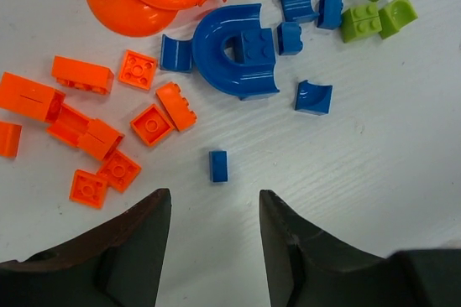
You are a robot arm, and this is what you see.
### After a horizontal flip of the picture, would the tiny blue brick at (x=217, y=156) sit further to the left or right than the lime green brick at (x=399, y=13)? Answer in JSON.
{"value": "right"}

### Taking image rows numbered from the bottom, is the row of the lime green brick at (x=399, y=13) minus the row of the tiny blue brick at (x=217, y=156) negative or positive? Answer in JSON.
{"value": "positive"}

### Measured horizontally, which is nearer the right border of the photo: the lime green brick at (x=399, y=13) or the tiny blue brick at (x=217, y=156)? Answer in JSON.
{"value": "the lime green brick"}

